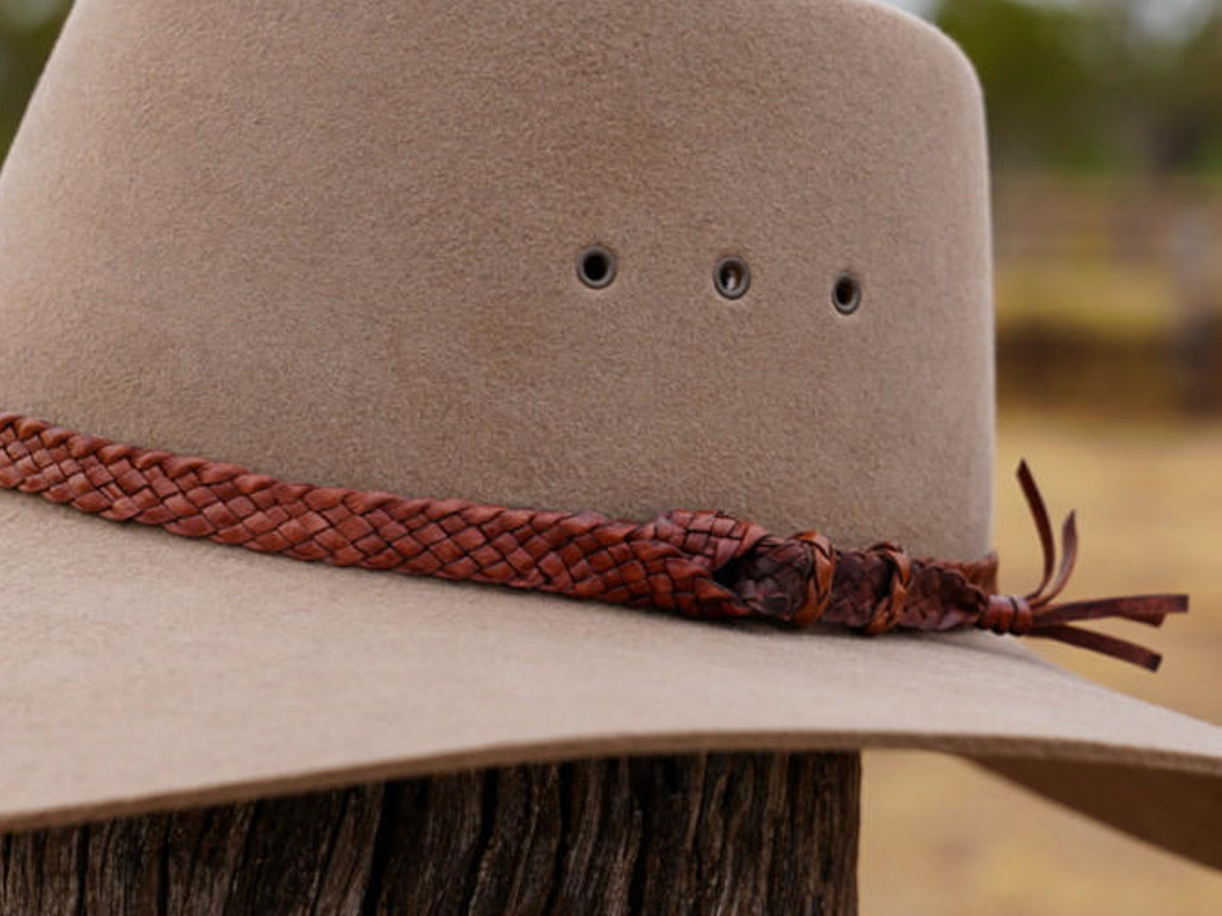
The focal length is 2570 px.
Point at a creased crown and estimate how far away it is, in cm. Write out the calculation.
Pixel: (461, 209)
Opposite edges: (7, 165), (988, 289)
Size in pixels = sqrt((988 - 7)^2 + (289 - 165)^2) = 989 px
Actual size: about 18.5 cm
Distance from the camera = focal length * actual size / size in pixels = 2570 * 18.5 / 989 = 48.1 cm
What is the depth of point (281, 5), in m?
0.490
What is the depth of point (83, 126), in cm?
51.7
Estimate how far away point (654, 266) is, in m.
0.475
